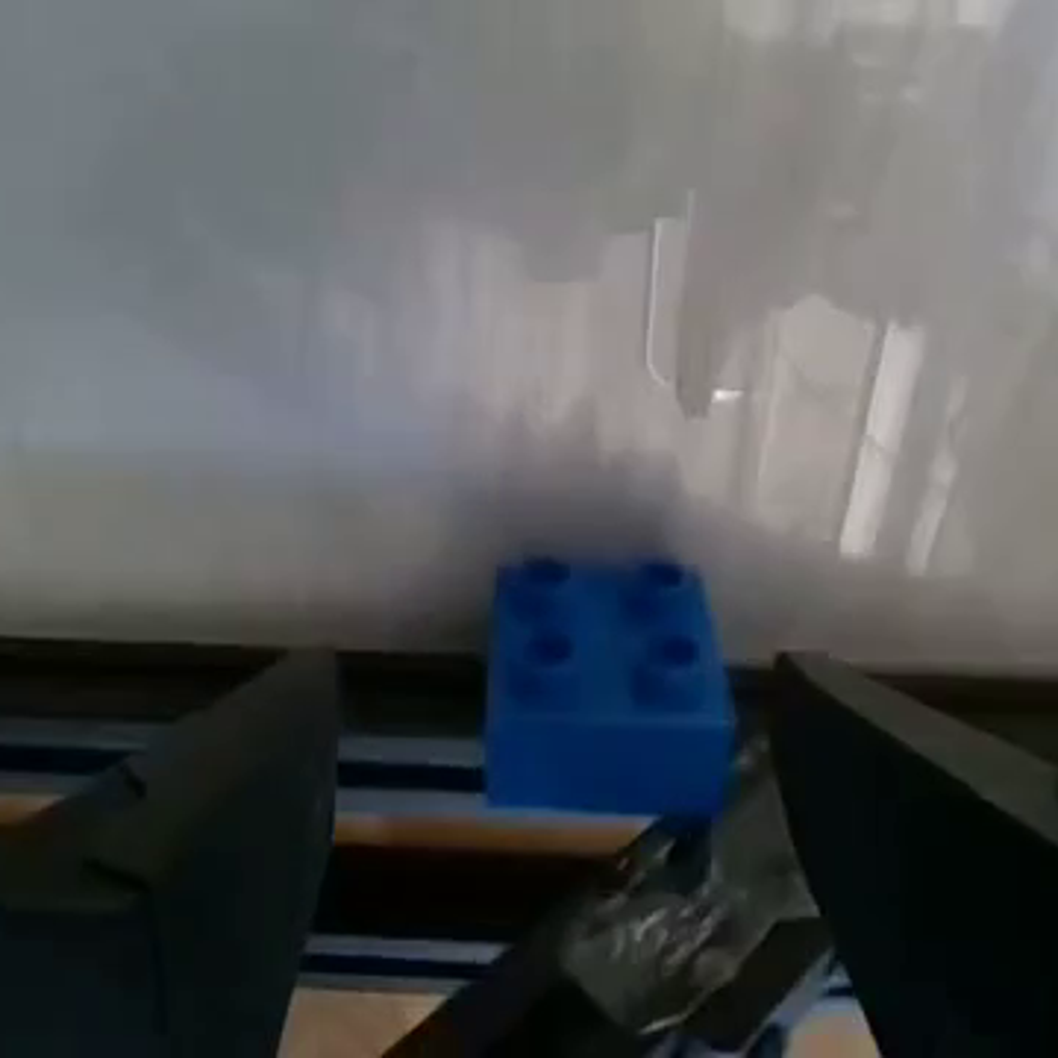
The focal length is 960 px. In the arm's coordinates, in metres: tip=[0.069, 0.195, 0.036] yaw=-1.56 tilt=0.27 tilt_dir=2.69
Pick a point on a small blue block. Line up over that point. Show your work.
Small blue block: pixel (609, 730)
Where the gripper would land: (584, 506)
Error right in the image ≈ 0.005 m
Error up in the image ≈ -0.016 m
Image right, in the arm's axes = (cos(yaw), sin(yaw)) = (cos(-1.56), sin(-1.56)) = (0.011, -1.000)
Image up, in the arm's axes = (-sin(yaw), cos(yaw)) = (1.000, 0.011)
Move = error right · image right + error up · image up = 0.005 · (0.011, -1.000) + (-0.016) · (1.000, 0.011) = (-0.016, -0.005) m
Target = tip + move = (0.069, 0.195) + (-0.016, -0.005) = (0.053, 0.190) m
Distance to move = √((-0.016)² + (-0.005)²) = 0.017 m
Lined up already (within 0.02 m)? 0.017 < 0.02, so yes
